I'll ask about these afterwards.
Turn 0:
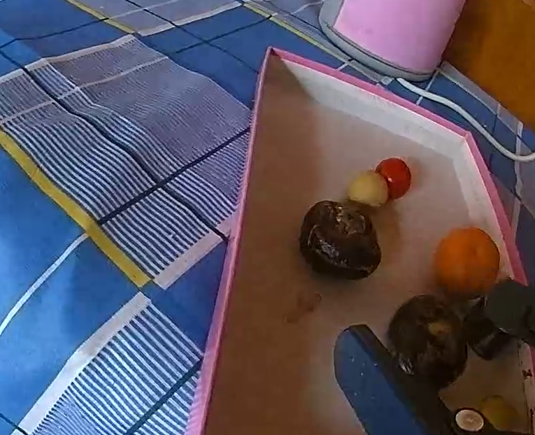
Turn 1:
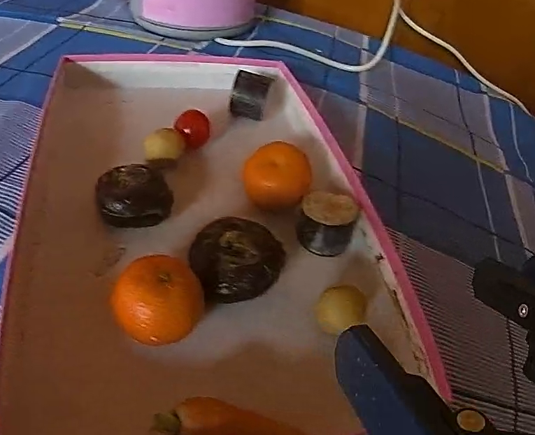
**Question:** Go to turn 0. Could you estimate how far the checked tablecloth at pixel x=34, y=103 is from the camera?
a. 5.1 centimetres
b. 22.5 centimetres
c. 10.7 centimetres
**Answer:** b

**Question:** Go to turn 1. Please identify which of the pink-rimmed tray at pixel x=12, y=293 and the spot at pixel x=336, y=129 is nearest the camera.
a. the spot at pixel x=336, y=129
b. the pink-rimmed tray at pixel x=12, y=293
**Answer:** b

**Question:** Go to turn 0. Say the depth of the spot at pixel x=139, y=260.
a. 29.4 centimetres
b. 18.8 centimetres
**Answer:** b

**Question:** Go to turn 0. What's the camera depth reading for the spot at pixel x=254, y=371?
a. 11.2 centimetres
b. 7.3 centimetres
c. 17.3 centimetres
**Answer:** c

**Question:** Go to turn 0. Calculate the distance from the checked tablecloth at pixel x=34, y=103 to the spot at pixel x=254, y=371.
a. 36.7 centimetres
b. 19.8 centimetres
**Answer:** b

